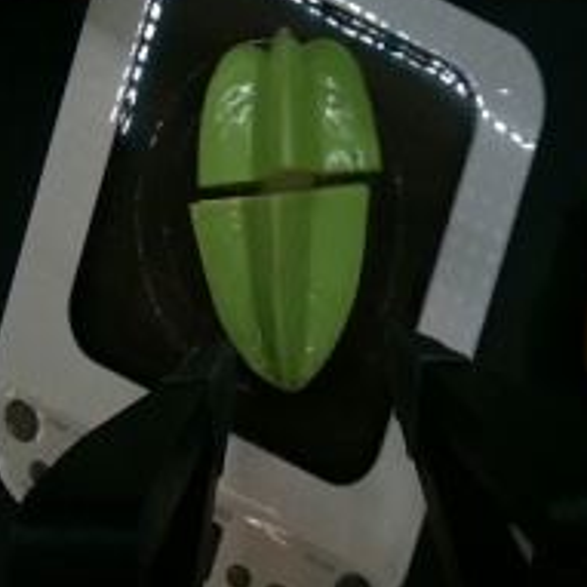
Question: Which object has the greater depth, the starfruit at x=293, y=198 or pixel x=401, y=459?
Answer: Pixel x=401, y=459

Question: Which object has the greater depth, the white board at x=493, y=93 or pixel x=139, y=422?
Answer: The white board at x=493, y=93

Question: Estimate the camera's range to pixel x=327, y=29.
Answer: ~18.4 cm

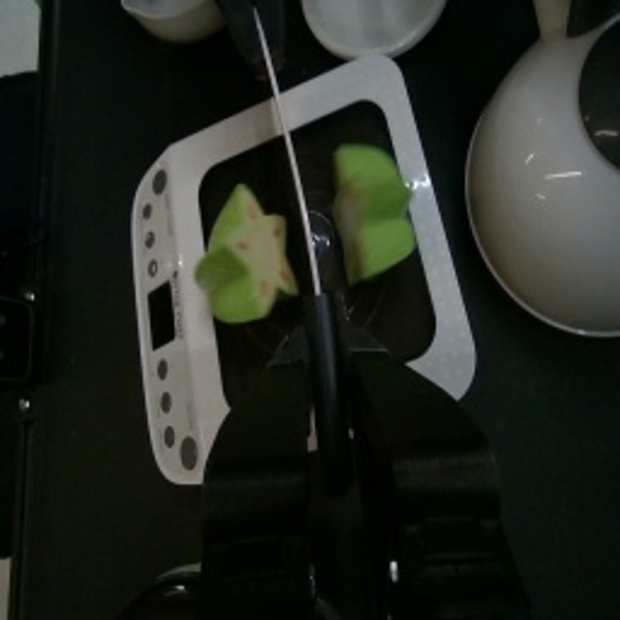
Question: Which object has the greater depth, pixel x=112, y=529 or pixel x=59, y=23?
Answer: Pixel x=59, y=23

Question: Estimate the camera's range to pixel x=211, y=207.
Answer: ~23.3 cm

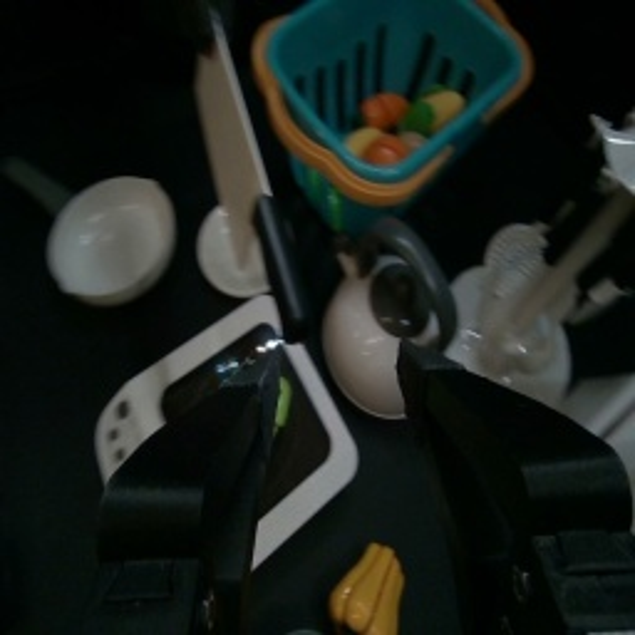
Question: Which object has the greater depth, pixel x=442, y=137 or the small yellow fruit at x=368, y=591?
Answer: Pixel x=442, y=137

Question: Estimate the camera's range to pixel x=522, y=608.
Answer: ~7.2 cm

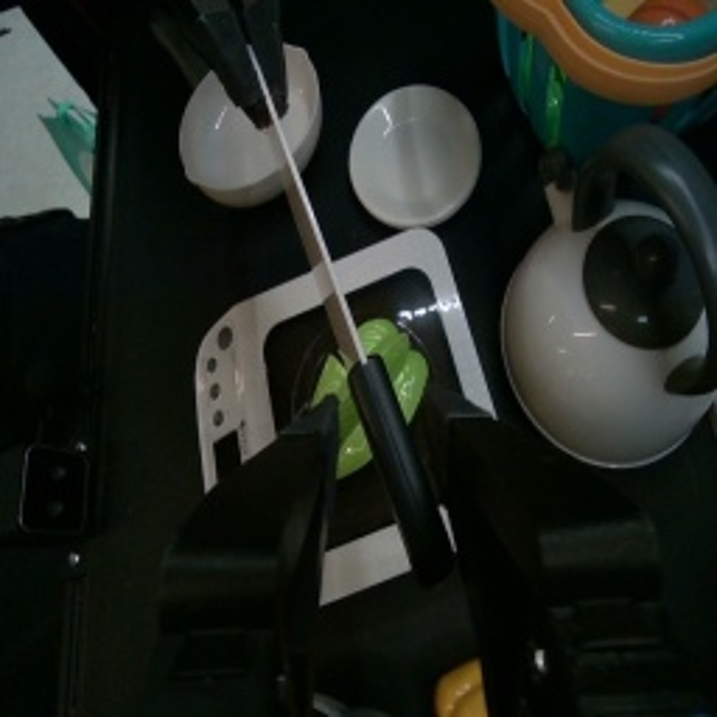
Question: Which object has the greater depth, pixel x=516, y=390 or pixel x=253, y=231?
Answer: Pixel x=253, y=231

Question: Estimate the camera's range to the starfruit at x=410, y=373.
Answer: ~25.0 cm

